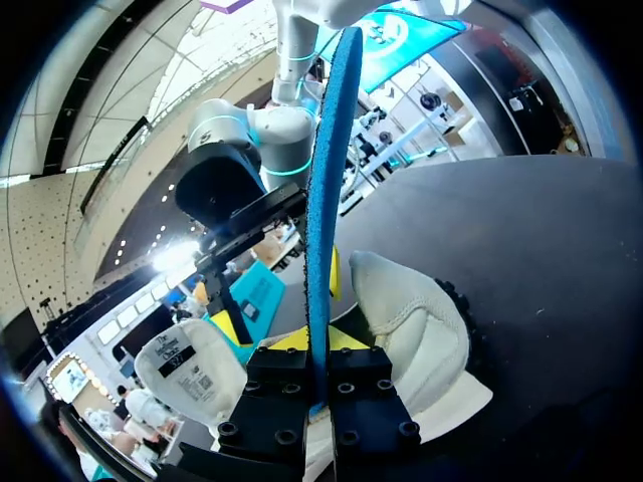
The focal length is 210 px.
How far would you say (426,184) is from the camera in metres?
0.473

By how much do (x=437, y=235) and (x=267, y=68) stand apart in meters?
6.728

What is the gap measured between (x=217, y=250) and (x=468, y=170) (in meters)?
0.460

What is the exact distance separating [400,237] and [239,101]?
6.629 metres

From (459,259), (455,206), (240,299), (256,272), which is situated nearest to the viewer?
(459,259)

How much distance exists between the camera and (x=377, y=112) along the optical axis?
96.06 inches

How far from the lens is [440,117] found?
2.185 m

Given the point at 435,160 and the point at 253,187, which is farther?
the point at 435,160

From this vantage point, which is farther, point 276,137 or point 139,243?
point 139,243

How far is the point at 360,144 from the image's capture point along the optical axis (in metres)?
2.843

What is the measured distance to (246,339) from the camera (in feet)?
0.536

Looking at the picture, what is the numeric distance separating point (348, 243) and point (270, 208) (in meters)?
0.433

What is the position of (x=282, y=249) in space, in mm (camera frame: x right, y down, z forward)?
(-395, 37, 2268)

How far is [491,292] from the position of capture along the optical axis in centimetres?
14.0

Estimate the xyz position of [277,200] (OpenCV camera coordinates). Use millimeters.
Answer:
(-37, -41, 183)

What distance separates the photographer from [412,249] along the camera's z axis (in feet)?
1.015

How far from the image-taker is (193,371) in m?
0.120
